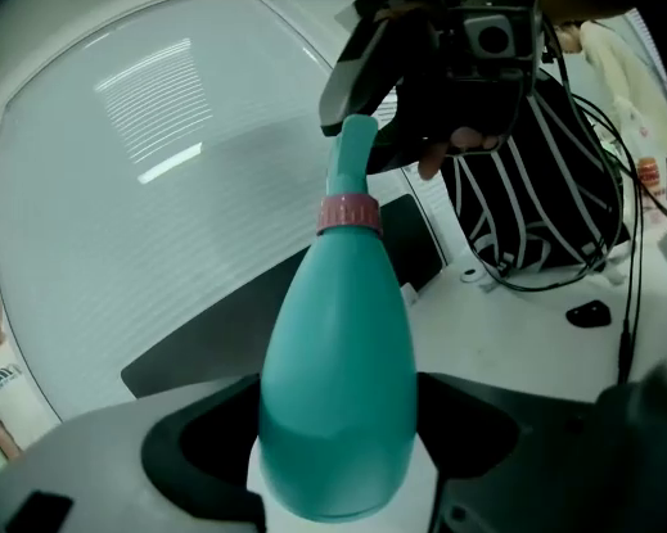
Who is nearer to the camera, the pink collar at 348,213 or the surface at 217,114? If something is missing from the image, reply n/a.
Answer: the pink collar at 348,213
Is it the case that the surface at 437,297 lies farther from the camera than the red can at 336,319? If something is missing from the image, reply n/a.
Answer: n/a
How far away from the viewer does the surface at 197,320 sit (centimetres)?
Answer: 30.2cm
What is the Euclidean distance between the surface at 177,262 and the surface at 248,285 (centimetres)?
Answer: 16.9cm
